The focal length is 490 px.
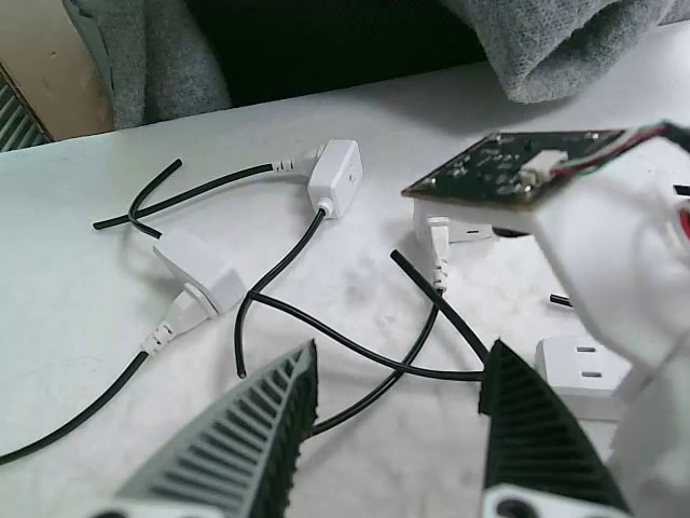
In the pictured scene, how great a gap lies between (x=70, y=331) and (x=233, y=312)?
8.9cm

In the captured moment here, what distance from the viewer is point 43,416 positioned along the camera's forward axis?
23.2 cm

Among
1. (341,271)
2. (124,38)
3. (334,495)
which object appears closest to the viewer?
(334,495)

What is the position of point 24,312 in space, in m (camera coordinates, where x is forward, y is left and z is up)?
(0.275, 0.175, -0.032)

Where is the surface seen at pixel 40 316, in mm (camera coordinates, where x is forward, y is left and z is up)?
(272, 164, -34)

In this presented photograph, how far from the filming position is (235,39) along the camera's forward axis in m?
0.420

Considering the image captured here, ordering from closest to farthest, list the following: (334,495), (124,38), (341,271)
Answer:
(334,495) < (341,271) < (124,38)

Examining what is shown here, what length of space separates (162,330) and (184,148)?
0.555ft

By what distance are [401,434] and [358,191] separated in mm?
149

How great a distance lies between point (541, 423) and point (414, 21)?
36.9cm

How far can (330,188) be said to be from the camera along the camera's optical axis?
0.269 m

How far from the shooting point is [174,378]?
0.235m

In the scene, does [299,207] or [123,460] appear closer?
[123,460]

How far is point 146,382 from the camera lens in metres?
0.236

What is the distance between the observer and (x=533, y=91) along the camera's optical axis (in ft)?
1.045

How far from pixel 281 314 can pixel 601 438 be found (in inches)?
5.81

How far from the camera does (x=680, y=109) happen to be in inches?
11.61

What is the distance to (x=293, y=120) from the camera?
0.362 meters

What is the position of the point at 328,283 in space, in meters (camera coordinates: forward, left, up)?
(0.256, 0.004, -0.015)

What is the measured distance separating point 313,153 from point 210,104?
18.5 centimetres

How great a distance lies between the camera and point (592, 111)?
309 millimetres

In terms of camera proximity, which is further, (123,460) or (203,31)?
(203,31)

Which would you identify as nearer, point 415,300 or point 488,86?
point 415,300
